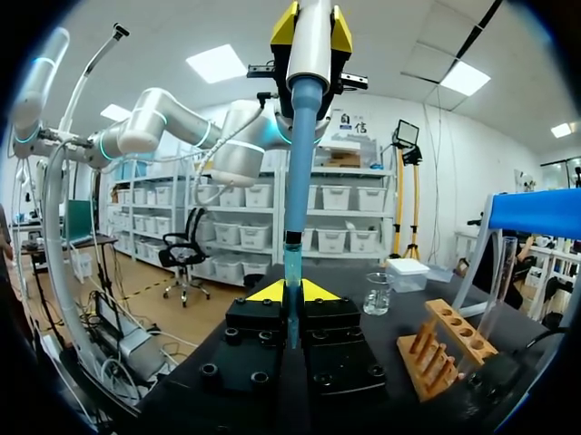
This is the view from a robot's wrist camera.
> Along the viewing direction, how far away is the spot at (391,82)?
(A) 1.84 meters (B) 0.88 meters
A
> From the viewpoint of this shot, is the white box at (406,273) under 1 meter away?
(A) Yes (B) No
A
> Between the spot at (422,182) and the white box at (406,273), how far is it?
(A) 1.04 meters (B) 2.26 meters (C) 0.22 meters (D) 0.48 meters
B
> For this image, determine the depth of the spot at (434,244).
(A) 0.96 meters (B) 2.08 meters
B
